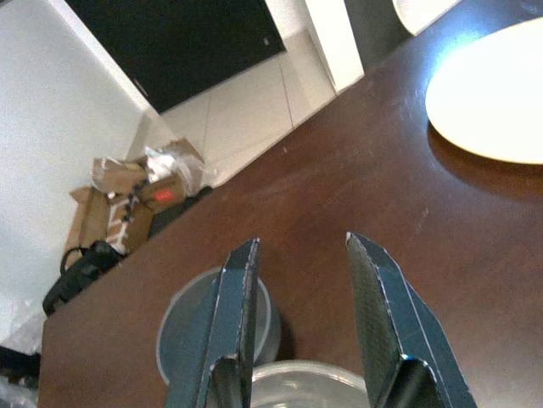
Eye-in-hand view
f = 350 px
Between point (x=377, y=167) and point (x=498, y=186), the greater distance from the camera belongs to point (x=377, y=167).
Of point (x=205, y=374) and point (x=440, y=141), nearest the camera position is point (x=205, y=374).
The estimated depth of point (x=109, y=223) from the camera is 145 centimetres.
